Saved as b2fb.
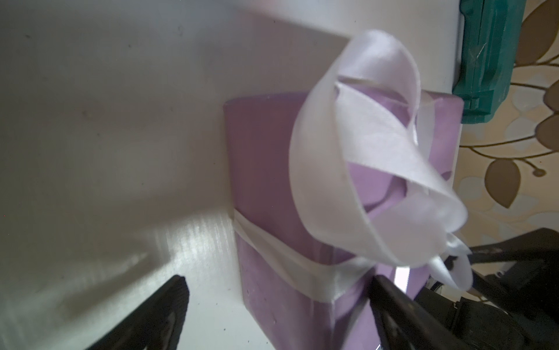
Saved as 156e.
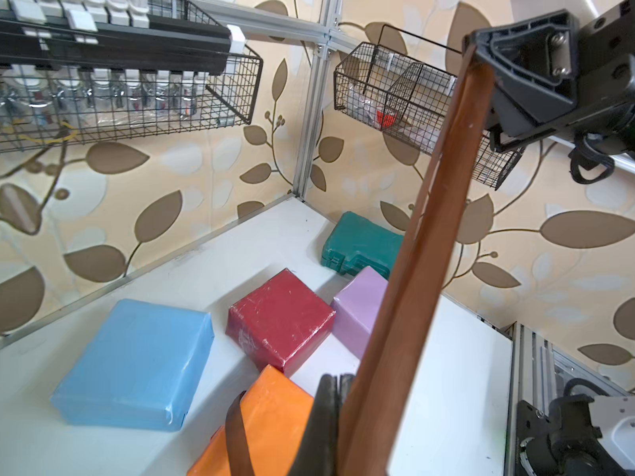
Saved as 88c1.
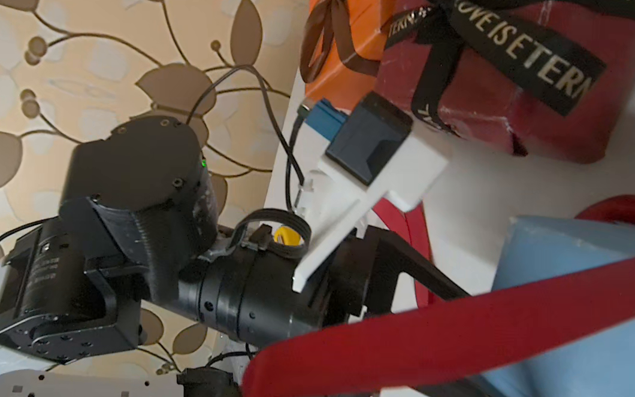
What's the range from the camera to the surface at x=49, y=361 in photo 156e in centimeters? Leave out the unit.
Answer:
42
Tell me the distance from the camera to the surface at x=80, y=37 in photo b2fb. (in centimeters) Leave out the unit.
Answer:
7
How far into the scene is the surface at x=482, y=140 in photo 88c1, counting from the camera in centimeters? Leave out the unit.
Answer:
27
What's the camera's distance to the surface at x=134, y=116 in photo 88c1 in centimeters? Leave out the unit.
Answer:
67
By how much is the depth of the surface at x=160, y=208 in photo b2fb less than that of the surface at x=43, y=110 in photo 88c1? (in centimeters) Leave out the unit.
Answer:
50
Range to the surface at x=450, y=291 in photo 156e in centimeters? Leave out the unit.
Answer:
73
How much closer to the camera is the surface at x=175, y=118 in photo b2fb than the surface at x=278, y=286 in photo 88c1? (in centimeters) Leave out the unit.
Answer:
13
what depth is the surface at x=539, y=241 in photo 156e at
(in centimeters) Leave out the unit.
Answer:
56
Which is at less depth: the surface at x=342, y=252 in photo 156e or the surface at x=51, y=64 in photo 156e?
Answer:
surface at x=51, y=64 in photo 156e
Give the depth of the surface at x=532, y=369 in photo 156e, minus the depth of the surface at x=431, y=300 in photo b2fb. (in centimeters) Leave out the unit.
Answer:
20
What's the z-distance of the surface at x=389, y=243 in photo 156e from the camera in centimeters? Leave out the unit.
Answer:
68
